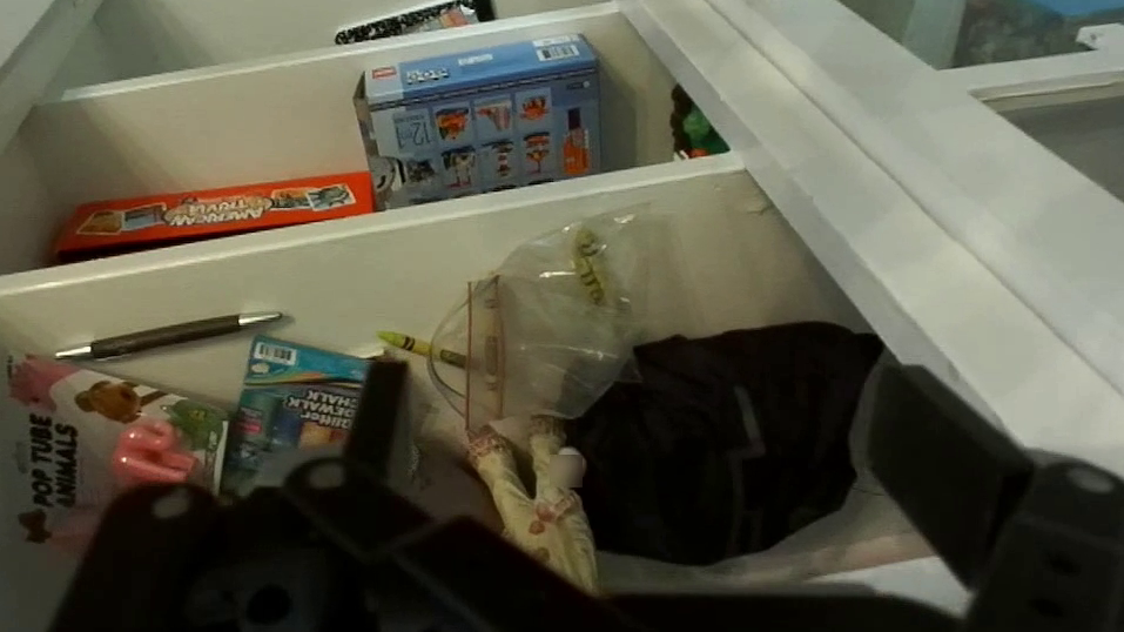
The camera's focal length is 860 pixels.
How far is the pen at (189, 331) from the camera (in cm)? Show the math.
Actual size ≈ 14.1 cm
Edge pixels: (54, 359), (282, 313)
Size in pixels = √((282 - 54)² + (359 - 313)²) = 233 px
Distance from the camera = focal length · actual size / size in pixels = 860 · 14.1 / 233 = 52.0 cm
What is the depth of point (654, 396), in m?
0.546
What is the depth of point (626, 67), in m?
0.770
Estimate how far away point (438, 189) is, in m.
0.749
